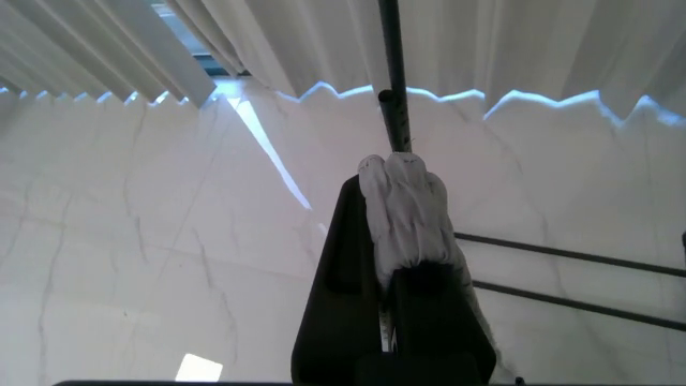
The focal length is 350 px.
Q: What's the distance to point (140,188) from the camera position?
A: about 1598 millimeters
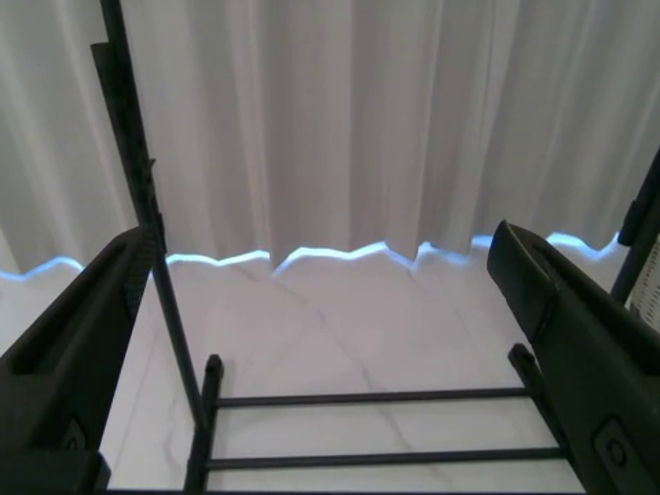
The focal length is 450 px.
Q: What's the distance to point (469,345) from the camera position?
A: about 1156 millimeters
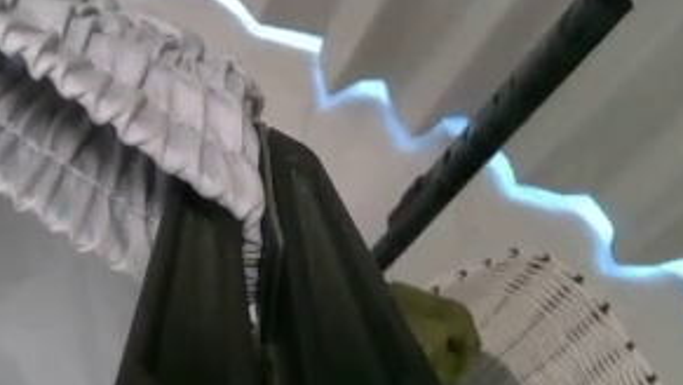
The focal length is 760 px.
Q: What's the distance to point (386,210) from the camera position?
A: about 1360 millimeters
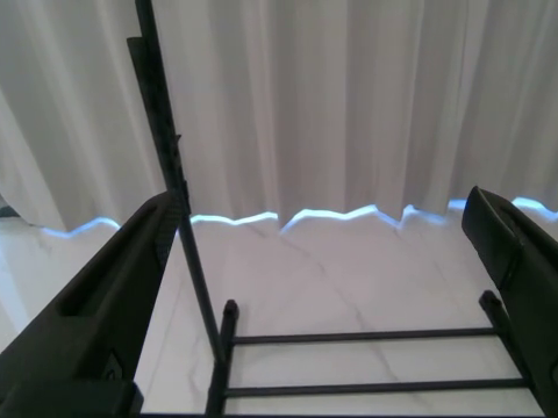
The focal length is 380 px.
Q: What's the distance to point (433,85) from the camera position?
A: about 1166 millimeters
